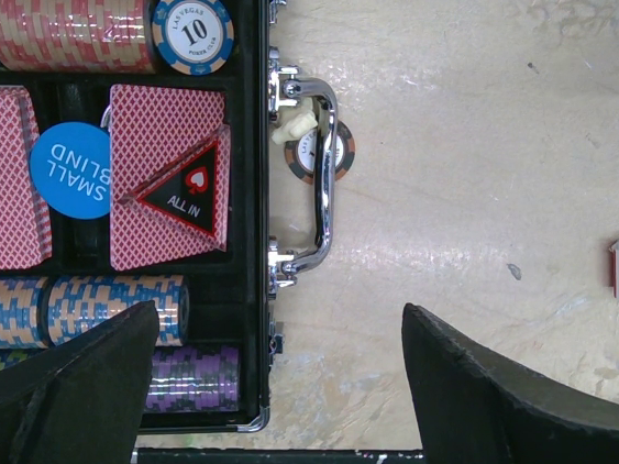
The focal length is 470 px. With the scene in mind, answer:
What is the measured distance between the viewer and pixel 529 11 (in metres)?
0.26

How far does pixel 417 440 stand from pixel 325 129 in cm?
23.1

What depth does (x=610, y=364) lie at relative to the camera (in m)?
0.33

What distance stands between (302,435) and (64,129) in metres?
0.25

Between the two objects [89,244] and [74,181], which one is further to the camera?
[89,244]

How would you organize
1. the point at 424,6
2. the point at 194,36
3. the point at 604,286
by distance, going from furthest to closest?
1. the point at 604,286
2. the point at 424,6
3. the point at 194,36

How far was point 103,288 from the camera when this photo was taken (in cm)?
24.5

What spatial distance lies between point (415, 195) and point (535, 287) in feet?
0.35

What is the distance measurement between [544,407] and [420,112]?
223 millimetres

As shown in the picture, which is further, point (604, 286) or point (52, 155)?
point (604, 286)

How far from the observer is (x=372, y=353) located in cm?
31.5

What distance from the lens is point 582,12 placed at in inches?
10.40

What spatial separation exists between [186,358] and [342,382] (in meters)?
0.11

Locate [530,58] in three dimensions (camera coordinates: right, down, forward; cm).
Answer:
(12.6, -9.9, 26.9)

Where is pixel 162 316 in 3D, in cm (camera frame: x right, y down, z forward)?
(-7.6, 4.3, 24.3)

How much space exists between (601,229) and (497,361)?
25.6 cm

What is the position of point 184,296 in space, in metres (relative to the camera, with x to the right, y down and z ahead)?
(-0.069, 0.035, 0.258)

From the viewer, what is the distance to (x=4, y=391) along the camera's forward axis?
0.08 meters

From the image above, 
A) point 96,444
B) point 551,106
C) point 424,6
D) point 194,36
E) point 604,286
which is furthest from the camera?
point 604,286

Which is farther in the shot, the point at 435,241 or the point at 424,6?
the point at 435,241

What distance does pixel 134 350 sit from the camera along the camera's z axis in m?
0.12

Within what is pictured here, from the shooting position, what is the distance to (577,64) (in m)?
0.27

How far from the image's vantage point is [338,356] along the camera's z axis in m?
0.31
